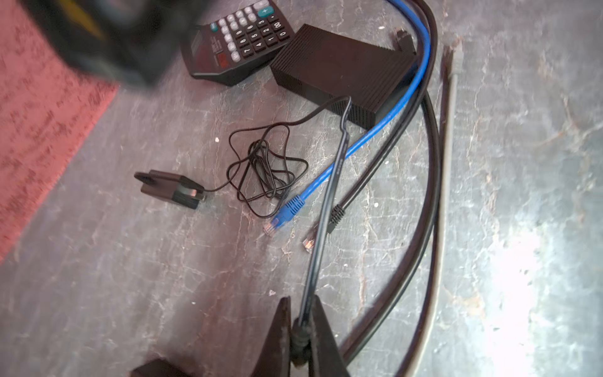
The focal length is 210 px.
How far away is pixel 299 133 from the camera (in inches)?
9.13

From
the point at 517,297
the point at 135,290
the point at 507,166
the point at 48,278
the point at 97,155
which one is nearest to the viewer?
the point at 517,297

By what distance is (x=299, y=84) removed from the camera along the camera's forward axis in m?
0.23

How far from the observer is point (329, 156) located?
21.1 cm

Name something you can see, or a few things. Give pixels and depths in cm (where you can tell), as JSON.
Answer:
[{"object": "black cable", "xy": [326, 208]}, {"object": "black box", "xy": [339, 68], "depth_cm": 21.2}]

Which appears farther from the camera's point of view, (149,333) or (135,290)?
(135,290)

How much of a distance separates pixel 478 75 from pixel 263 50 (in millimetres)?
235

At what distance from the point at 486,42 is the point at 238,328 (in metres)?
0.34

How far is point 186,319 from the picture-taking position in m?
0.20

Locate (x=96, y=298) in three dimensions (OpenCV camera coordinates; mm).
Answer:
(-227, 116, 237)

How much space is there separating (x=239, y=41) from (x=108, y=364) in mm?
366

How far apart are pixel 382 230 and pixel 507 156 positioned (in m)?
0.11

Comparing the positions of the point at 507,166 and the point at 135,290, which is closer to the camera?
the point at 507,166

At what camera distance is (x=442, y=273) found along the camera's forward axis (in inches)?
5.86

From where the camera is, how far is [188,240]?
22.7 centimetres

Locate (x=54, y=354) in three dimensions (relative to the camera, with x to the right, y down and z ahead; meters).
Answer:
(-0.263, 0.168, 0.228)

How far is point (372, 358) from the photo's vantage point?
14.6cm

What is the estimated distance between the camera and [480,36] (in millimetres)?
208
